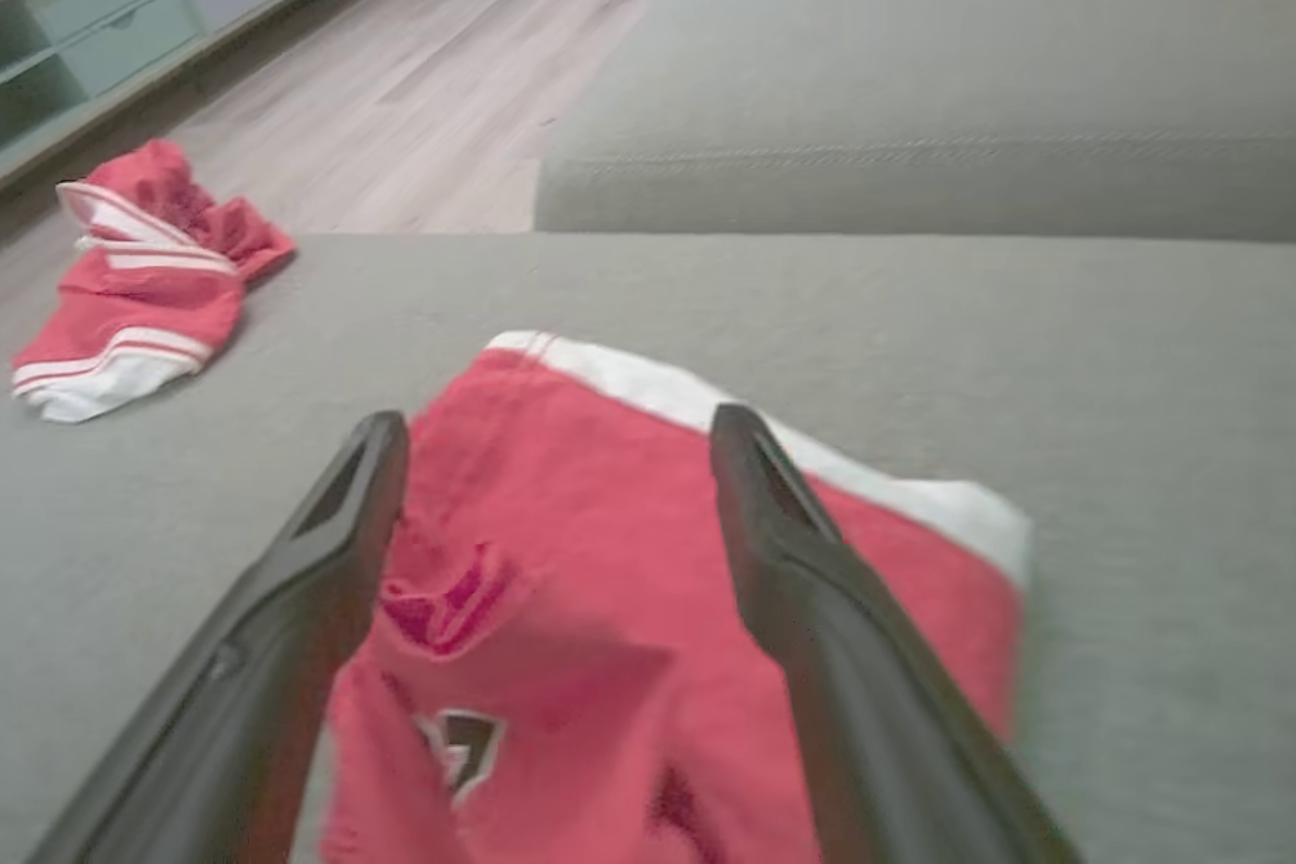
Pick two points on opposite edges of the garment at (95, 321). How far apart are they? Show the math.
True size: about 16.8 cm
Edges: (30, 405), (201, 189)
Apparent size = sqrt((201 - 30)^2 + (405 - 189)^2) = 275 px
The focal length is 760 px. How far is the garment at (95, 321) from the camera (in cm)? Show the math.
Distance from the camera = focal length * true size / apparent size = 760 * 16.8 / 275 = 46.4 cm
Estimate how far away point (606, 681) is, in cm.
14.7
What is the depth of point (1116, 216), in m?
0.410
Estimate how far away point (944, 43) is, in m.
0.478
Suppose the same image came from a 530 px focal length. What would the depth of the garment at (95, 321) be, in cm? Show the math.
Distance from the camera = focal length * true size / apparent size = 530 * 16.8 / 275 = 32.4 cm
